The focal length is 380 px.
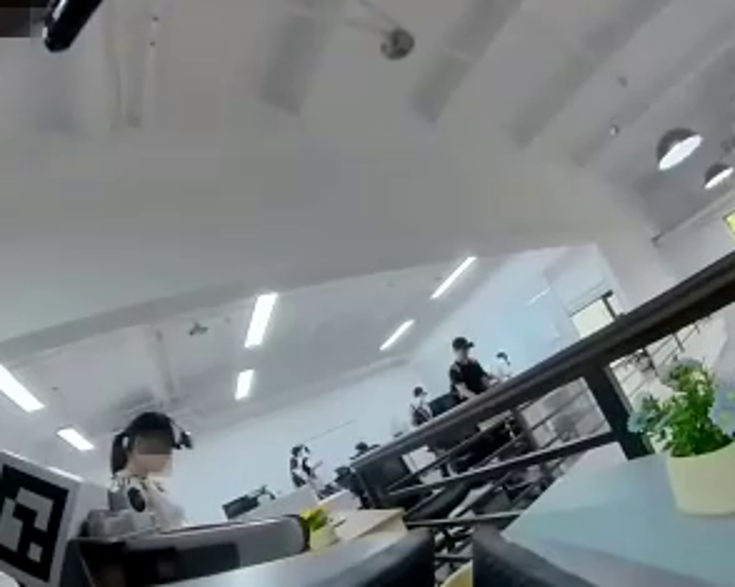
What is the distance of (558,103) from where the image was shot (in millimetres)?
3680

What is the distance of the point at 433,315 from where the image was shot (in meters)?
5.825

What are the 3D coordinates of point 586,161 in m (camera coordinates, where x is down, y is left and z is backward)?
(-1.951, -2.938, -4.622)

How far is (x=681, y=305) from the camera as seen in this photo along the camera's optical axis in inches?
20.98

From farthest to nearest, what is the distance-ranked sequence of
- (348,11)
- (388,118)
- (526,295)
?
(526,295) > (388,118) > (348,11)

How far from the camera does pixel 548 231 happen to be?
368.0cm

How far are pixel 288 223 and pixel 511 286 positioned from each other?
151.62 inches

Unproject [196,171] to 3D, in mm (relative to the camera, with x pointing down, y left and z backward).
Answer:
(-773, 1087, -2372)

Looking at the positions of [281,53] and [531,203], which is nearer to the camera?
[281,53]

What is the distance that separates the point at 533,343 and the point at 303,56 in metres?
4.241

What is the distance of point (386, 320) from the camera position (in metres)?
5.743

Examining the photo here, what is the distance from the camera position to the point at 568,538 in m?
0.426

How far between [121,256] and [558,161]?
15.945ft

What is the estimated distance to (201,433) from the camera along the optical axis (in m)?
5.446

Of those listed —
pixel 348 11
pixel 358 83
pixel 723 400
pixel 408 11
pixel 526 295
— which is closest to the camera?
pixel 723 400

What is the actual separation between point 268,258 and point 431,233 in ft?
4.184

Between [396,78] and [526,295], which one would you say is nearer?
[396,78]

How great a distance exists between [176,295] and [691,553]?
7.217ft

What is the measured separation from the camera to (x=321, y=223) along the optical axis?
254.7 centimetres

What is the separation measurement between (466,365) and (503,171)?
216.7 centimetres

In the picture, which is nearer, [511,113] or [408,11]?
[408,11]

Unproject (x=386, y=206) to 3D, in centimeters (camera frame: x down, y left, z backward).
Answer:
(-66.0, -12.9, -286.9)

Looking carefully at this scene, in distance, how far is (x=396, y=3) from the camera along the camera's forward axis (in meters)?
2.495
